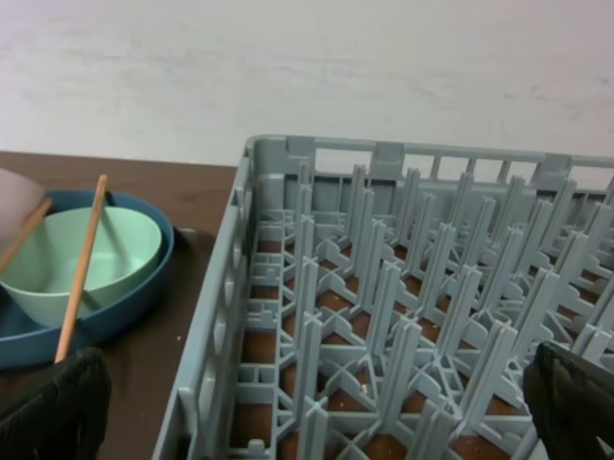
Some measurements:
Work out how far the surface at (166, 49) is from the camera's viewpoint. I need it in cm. 53.6 centimeters
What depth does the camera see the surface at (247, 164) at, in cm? 37.6 centimeters
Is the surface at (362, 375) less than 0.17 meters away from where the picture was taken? No
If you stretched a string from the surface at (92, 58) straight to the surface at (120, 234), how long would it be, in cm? 29.7 centimeters
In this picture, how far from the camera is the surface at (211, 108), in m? 0.574 meters
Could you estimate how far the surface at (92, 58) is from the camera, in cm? 54.0 centimeters
